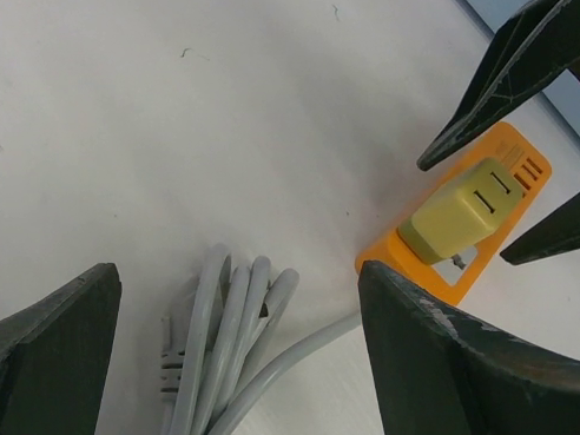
<question>how much behind pixel column 292, row 423 is pixel column 316, row 149
Give it in metres. Just the number.</question>
<answer>0.081</answer>
<question>I'm wondering how far pixel column 173, row 43 is from pixel column 195, row 57. Give it in metres. Just the number.</question>
<answer>0.015</answer>
<question>Depth estimate for pixel column 387, row 27, please. Give it in metres. Just the number.</question>
<answer>0.399</answer>
<question>Where along the depth axis is pixel column 22, row 410, counting from the camera? Give it in metres. Just the number.</question>
<answer>0.081</answer>
<question>camera to pixel column 195, row 57 distance pls
Give it in metres. Just the number.</question>
<answer>0.304</answer>
<question>Give me the depth of pixel column 391, row 415. Give it in metres. Just the number.</question>
<answer>0.122</answer>
<question>What is the distance between pixel column 292, row 423 and pixel column 316, row 149, measured point to point? Give it in metres. Just the number.</question>
<answer>0.157</answer>
